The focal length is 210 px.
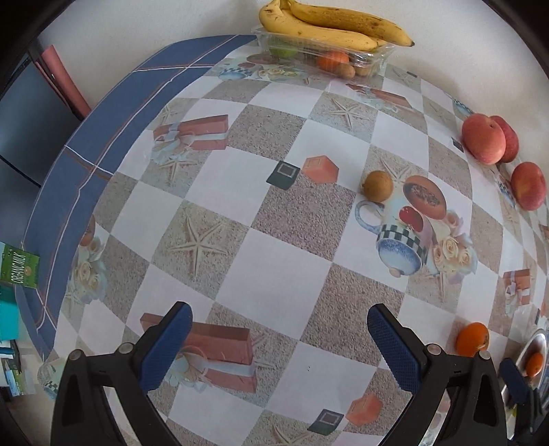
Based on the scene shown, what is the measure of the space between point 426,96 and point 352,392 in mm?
407

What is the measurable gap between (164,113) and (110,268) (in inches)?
7.82

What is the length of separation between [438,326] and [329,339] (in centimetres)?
10.4

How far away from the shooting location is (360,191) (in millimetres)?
166

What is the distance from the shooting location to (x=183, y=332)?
0.092 meters

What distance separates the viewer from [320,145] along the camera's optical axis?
0.179 meters

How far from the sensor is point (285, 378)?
13.0cm

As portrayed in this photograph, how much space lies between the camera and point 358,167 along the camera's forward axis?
0.173 metres

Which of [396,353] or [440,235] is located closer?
[396,353]

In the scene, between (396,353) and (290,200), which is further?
(290,200)

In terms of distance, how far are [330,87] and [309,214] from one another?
179 mm

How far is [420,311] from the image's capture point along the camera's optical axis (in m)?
0.140

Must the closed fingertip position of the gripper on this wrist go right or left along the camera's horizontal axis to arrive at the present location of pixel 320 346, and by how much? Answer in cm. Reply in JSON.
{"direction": "right", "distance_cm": 3.1}

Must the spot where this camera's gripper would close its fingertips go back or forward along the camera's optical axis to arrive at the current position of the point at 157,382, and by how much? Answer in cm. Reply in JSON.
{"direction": "back", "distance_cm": 7.1}

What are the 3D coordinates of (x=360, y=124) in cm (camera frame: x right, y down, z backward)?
(8.8, -12.4, -18.6)

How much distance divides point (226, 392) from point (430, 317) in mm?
178

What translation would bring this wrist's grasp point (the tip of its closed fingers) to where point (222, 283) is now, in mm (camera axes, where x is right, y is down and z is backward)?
(-41, -4, -21)

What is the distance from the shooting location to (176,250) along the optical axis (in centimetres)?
15.9

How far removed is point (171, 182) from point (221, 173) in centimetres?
5.1

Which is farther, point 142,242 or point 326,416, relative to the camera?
point 142,242

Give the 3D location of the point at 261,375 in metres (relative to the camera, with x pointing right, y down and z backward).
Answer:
(-0.012, 0.098, -0.131)

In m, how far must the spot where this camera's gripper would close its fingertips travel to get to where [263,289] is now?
0.022

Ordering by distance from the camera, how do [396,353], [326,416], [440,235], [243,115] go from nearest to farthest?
1. [396,353]
2. [326,416]
3. [440,235]
4. [243,115]

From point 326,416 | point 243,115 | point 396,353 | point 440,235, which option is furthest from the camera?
point 243,115

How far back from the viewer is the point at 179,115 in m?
0.201

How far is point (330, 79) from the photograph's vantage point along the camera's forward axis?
214mm

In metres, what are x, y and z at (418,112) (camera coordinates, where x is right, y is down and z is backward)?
(0.191, -0.175, -0.200)
